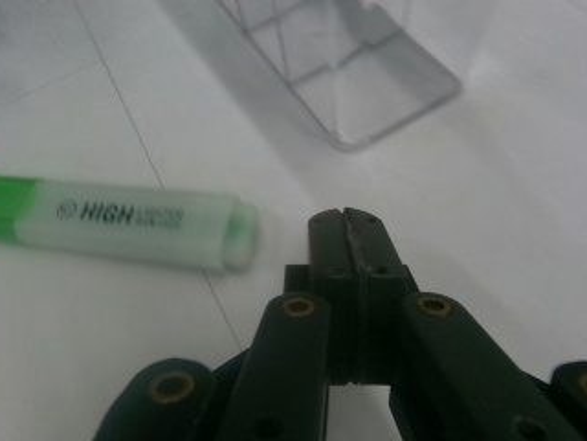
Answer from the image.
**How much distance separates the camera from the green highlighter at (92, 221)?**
13.2 cm

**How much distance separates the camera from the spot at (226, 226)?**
12.5 cm

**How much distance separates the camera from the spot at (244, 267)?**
13.2 cm

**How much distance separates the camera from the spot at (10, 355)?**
12.9 cm

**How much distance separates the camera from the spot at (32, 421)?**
11.9 cm

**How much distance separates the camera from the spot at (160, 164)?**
15.7 cm

